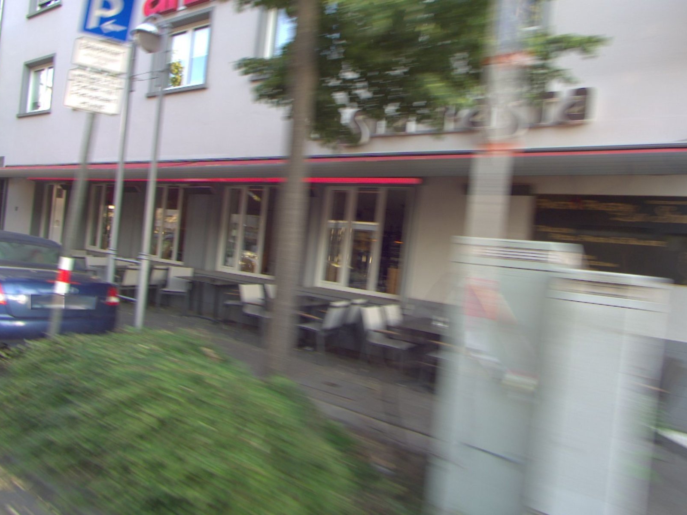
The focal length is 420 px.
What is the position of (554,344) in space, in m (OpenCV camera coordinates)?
(1.00, 0.40, 1.99)

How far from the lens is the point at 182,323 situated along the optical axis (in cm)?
763

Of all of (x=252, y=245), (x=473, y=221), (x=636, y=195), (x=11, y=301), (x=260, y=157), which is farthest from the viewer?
(x=252, y=245)

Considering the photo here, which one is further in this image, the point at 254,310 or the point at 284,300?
the point at 254,310

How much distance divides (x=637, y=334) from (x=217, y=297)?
7244 mm

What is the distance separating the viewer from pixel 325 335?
23.5ft

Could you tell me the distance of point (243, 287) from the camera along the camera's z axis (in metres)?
6.82

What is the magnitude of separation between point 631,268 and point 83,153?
12.7 metres

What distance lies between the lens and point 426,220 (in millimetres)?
6454

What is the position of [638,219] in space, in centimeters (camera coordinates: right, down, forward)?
(352, -43, 503)

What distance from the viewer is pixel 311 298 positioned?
6930mm

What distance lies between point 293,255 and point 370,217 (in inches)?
446

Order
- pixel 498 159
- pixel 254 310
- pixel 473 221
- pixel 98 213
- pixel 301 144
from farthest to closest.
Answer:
pixel 98 213 → pixel 254 310 → pixel 473 221 → pixel 301 144 → pixel 498 159

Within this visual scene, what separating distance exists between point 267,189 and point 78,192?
644 cm

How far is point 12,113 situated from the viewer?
14.0 meters

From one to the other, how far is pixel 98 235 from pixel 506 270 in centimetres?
1181

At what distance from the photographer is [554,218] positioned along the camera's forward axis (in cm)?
554

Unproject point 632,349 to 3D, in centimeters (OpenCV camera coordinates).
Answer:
(121, 37, 175)

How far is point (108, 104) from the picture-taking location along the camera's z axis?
11.5ft

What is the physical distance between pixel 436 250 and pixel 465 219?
1.96 ft

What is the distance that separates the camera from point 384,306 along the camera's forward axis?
6610mm

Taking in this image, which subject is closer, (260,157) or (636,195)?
(636,195)

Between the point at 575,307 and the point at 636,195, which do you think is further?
the point at 636,195
